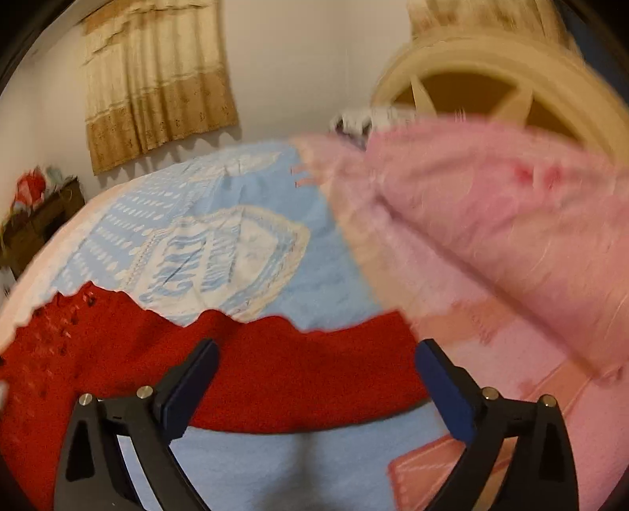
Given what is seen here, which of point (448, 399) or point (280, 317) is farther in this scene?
point (280, 317)

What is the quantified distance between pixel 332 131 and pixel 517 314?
3.669 feet

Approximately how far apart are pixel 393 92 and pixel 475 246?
1.192 meters

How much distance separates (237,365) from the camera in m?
0.189

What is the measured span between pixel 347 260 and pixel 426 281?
0.359 feet

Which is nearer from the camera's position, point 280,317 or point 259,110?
point 280,317

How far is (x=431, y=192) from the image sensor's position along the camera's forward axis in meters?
0.304

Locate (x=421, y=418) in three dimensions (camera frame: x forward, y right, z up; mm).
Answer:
(135, 77, -115)

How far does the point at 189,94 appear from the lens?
4.898 feet

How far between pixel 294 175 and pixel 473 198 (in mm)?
480

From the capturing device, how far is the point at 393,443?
0.401ft

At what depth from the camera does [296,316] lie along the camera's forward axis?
256mm

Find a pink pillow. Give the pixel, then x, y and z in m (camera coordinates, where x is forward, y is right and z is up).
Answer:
[511,220], at (0.205, 0.218, 0.043)

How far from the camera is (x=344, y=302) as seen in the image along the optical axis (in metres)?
0.267

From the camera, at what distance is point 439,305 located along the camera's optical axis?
239 millimetres

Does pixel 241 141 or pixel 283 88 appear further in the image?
pixel 241 141

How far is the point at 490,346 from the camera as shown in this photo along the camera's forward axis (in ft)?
0.575

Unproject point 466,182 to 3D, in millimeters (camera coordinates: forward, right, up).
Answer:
(268, 198, 99)
